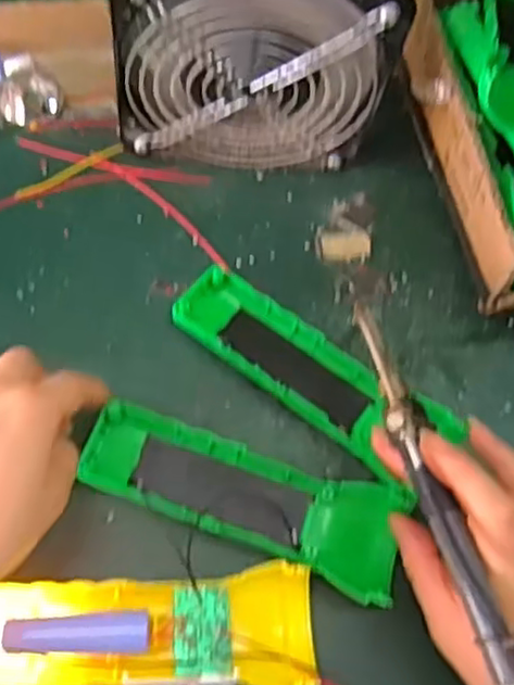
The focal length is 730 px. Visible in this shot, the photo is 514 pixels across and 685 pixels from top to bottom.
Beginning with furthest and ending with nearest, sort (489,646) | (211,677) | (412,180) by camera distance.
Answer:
(412,180)
(211,677)
(489,646)

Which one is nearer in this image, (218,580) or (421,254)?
(218,580)

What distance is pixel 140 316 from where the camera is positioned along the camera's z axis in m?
0.423

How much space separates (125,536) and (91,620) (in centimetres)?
5.2

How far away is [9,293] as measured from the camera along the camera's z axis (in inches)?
16.36

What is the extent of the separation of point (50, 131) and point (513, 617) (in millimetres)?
371

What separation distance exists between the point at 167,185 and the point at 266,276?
8.8 cm

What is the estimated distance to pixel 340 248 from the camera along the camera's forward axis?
0.449m

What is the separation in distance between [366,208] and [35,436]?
256 mm

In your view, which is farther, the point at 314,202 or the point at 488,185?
the point at 314,202

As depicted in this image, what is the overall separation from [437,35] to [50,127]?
248 millimetres

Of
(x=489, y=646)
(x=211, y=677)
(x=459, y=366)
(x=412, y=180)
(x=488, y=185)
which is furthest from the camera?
(x=412, y=180)

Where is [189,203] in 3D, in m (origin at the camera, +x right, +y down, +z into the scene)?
(-0.042, -0.087, 0.450)

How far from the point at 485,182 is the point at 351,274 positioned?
0.094 m

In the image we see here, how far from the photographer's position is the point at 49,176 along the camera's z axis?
0.447 metres

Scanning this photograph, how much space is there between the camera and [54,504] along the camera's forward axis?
0.318 m

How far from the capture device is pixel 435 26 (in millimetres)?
419

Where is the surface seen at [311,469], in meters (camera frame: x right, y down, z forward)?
(0.028, 0.067, 0.403)

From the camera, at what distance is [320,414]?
1.286 feet

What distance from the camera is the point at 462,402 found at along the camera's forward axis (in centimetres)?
42.2

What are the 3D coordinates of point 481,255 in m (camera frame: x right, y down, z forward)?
(0.123, -0.049, 0.409)

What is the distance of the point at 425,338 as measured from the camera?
43.4 centimetres

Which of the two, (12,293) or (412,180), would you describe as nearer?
(12,293)
